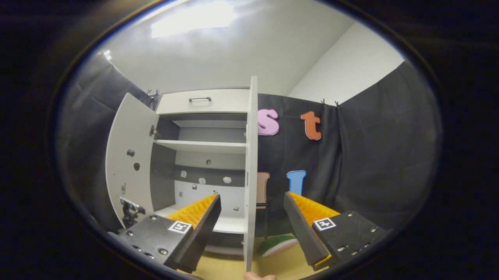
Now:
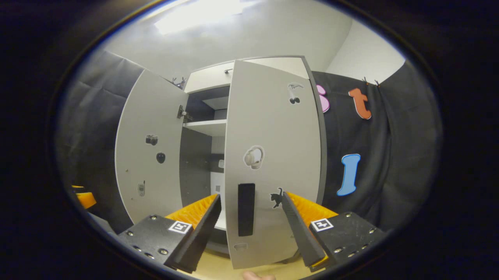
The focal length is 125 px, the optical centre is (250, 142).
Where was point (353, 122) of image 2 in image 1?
[302, 142]
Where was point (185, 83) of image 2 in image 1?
[157, 104]
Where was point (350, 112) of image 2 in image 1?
[299, 134]
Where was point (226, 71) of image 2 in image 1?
[190, 100]
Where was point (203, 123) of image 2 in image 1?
[170, 142]
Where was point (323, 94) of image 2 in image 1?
[275, 118]
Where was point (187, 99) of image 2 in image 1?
[158, 119]
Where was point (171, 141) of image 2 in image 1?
[144, 154]
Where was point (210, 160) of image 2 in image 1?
[174, 170]
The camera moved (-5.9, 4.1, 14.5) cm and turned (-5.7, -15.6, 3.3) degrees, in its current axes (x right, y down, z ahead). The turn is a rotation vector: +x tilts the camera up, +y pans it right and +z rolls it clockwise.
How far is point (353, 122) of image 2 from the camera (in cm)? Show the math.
Match in image 1: (302, 142)
Lens distortion: too large to triangulate
Depth ≈ 57.8 cm
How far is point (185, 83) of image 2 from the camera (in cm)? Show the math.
Match in image 1: (157, 104)
Lens distortion: too large to triangulate
Depth ≈ 45.6 cm
